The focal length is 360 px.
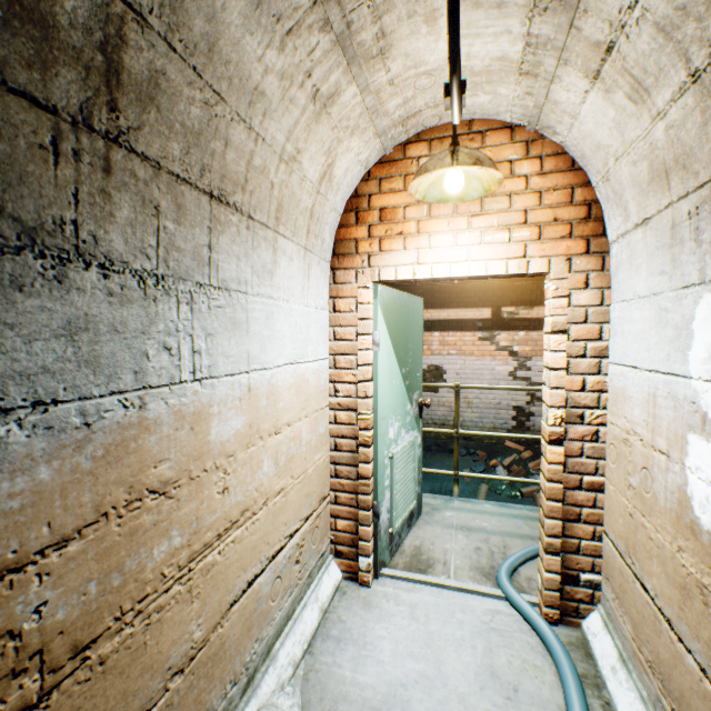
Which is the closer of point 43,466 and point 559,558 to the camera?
point 43,466

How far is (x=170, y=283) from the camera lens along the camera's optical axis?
3.77ft

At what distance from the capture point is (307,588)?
2.21 meters

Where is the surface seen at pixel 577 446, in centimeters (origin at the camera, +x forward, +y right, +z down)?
(209, 130, 53)

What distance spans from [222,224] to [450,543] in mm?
2975

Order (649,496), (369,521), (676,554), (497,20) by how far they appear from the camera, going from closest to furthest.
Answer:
(676,554) < (497,20) < (649,496) < (369,521)

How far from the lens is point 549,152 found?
2.05 m

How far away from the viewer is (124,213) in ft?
3.24

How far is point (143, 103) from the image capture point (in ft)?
3.27

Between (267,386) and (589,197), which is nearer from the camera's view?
(267,386)

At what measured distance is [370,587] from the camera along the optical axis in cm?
249

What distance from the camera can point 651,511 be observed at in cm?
155

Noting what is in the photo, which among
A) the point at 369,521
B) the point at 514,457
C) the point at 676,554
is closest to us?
the point at 676,554

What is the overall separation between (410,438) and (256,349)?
189cm

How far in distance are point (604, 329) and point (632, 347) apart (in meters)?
0.31

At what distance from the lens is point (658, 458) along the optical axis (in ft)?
4.92

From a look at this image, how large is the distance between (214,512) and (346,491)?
4.28 feet

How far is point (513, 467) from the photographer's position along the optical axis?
243 inches

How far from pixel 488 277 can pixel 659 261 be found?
864mm

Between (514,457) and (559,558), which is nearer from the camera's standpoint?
(559,558)

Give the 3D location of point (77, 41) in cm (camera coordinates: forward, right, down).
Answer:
(82, -64, -72)

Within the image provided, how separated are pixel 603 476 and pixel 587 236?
1383 mm

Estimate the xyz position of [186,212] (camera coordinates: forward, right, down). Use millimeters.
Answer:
(1198, -571, -481)
